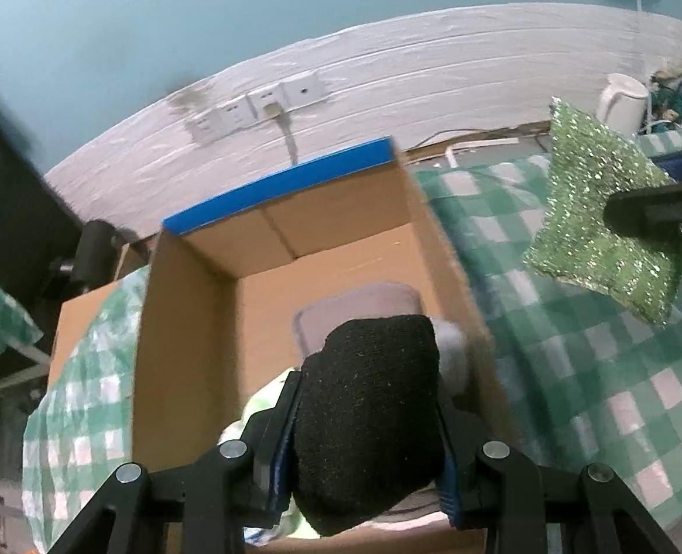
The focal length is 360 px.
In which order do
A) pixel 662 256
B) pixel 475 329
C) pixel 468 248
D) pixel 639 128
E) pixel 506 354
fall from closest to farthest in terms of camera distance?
pixel 662 256 < pixel 475 329 < pixel 506 354 < pixel 468 248 < pixel 639 128

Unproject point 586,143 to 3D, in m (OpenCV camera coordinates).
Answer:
(0.091, -0.051, 0.104)

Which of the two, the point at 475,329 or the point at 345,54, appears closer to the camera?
the point at 475,329

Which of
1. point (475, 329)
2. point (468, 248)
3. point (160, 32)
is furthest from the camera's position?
point (160, 32)

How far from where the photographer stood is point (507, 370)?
245 millimetres

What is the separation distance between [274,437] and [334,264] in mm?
283

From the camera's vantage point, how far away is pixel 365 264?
0.348 metres

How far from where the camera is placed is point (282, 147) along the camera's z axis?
0.870m

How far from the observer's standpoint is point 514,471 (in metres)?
0.062

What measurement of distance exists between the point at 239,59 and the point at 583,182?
77.4cm

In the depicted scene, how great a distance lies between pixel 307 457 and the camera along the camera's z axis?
0.078 metres

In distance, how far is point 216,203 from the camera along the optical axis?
29.8 cm

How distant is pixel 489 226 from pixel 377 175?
11.9 cm

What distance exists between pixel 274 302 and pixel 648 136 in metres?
0.541

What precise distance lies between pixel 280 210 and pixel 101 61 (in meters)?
0.700

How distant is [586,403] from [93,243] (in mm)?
1090

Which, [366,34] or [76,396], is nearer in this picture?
[76,396]

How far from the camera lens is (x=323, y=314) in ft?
1.005

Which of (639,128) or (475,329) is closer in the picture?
(475,329)

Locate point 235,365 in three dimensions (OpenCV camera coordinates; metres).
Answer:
(-0.101, 0.084, 0.326)

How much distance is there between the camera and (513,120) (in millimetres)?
865

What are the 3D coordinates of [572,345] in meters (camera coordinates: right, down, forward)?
(0.187, 0.055, 0.244)

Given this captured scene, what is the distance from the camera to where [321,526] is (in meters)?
0.077
